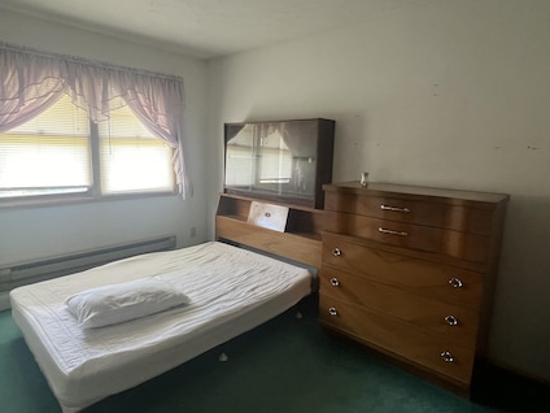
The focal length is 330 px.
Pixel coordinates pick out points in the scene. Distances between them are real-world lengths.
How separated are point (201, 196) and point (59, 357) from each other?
2553 millimetres

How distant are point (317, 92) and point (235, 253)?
5.38 feet

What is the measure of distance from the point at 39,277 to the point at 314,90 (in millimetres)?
2899

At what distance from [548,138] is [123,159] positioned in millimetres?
3382

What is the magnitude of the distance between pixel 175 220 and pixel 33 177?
1422mm

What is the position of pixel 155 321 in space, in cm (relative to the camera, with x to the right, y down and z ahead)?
(-70, 67, 193)

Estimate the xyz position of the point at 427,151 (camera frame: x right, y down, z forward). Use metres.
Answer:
(1.08, -0.39, 2.37)

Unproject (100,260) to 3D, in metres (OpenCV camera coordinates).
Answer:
(-1.70, 0.52, 3.20)

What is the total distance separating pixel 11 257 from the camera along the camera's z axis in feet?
8.80

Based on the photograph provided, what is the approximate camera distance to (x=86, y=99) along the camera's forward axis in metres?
2.87

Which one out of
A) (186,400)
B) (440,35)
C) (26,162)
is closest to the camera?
(186,400)

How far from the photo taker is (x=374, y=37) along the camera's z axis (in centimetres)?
253

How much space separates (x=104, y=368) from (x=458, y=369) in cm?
185

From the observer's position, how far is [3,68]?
95.6 inches

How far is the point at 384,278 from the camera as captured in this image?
2.10 meters

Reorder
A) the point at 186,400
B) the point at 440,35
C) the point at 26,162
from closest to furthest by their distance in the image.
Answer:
the point at 186,400, the point at 440,35, the point at 26,162

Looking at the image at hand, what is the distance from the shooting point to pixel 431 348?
1.97 metres

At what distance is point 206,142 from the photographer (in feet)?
12.8

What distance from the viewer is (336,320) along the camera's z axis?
2368 millimetres

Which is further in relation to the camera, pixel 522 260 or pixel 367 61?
pixel 367 61

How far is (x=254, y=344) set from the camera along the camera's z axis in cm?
234

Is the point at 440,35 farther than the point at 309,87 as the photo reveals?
No
